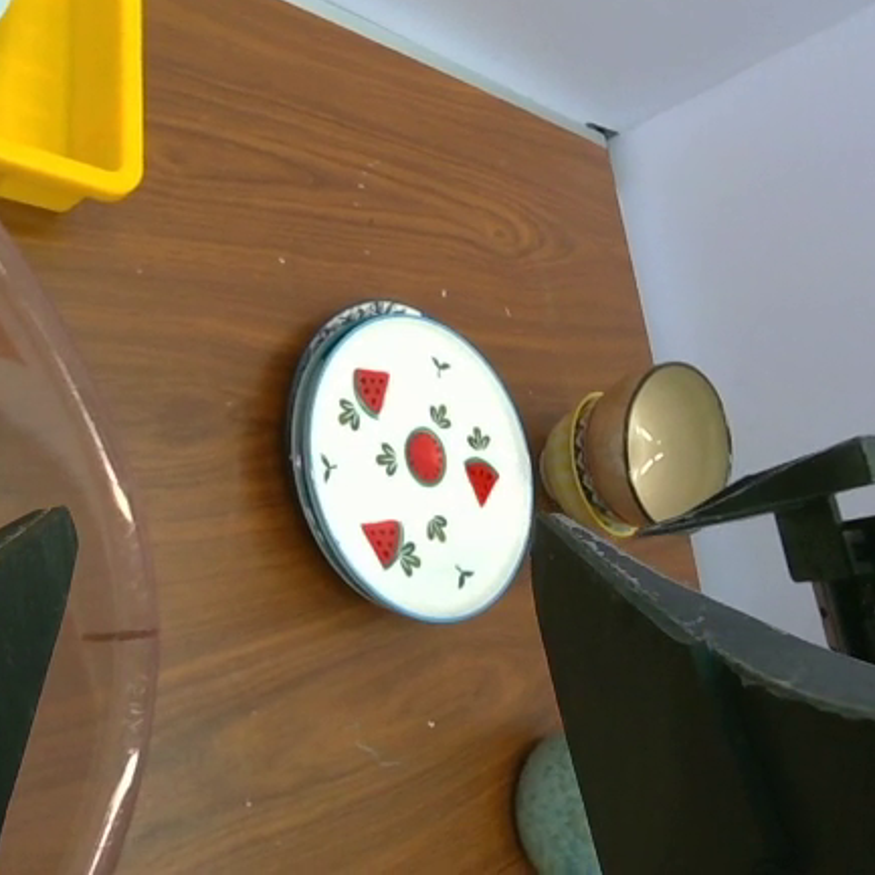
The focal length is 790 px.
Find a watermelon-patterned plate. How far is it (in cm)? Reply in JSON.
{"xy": [407, 429], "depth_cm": 53.5}
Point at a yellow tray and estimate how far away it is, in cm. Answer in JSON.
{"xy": [35, 106], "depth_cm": 44.0}
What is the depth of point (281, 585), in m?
0.476
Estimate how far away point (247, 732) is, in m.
0.437
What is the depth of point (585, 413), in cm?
62.4
